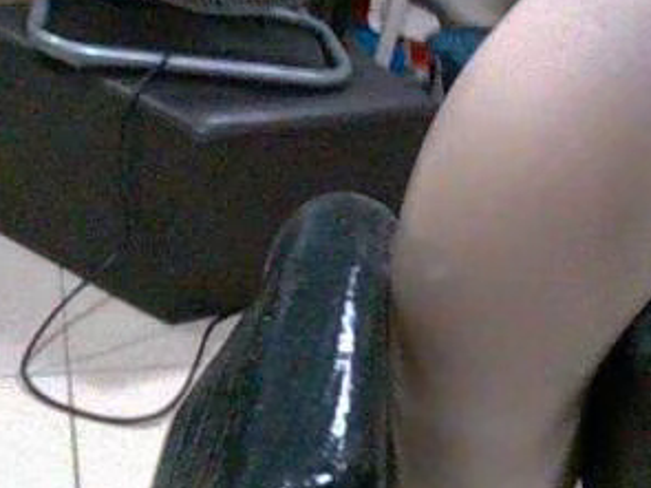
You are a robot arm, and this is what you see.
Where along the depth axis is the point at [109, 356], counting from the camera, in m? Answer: 1.068
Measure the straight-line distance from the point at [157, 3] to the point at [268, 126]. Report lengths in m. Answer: 0.267
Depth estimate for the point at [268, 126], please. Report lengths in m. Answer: 0.998
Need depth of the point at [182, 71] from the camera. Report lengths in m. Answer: 1.021
